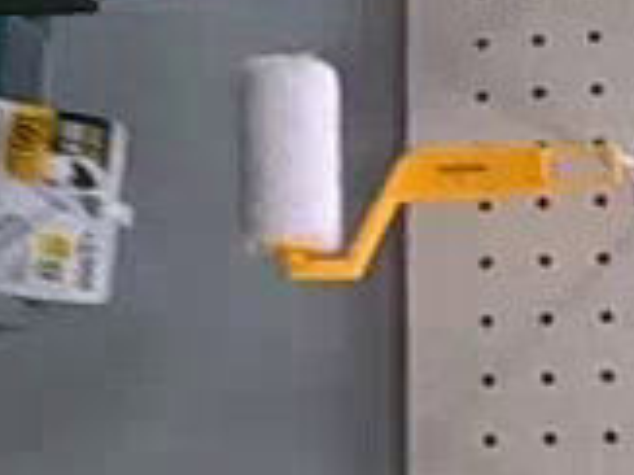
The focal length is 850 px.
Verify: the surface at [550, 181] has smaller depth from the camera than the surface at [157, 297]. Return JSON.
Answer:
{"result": true}
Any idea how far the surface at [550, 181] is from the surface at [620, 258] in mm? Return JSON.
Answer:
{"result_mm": 82}
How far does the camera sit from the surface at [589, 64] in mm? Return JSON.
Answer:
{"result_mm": 418}
